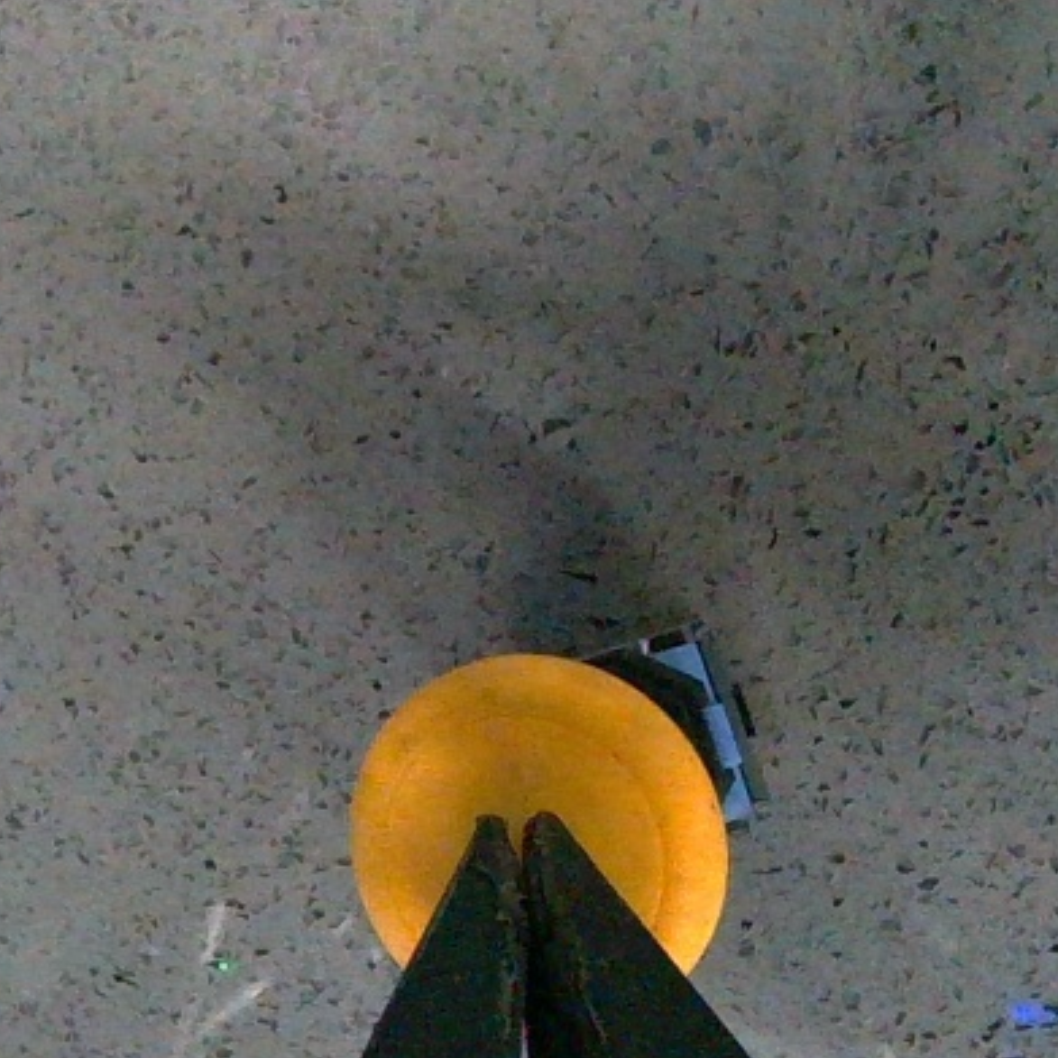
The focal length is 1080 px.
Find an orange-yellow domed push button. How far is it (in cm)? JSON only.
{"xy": [515, 740], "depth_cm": 9.8}
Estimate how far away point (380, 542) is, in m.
0.176
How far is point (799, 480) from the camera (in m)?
0.153
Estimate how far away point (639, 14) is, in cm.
15.8
